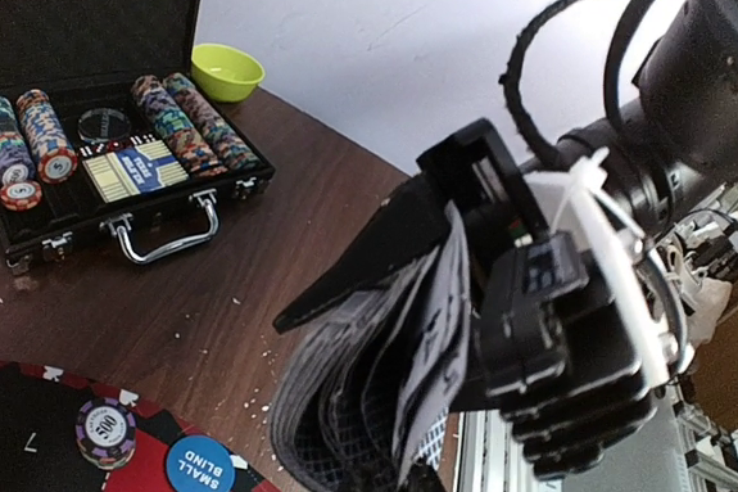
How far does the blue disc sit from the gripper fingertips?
About 22.4 centimetres

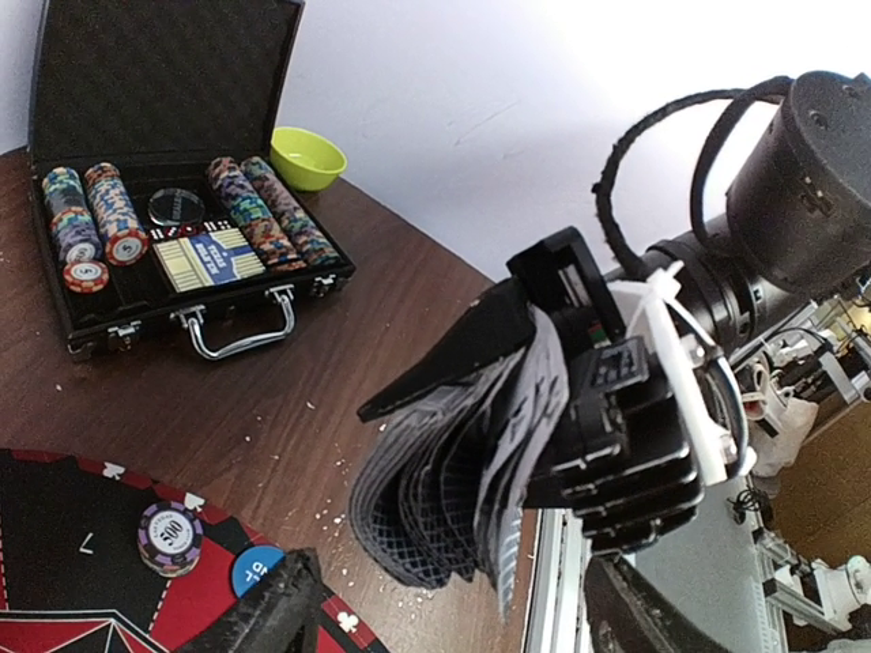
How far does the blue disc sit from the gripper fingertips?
About 22.5 centimetres

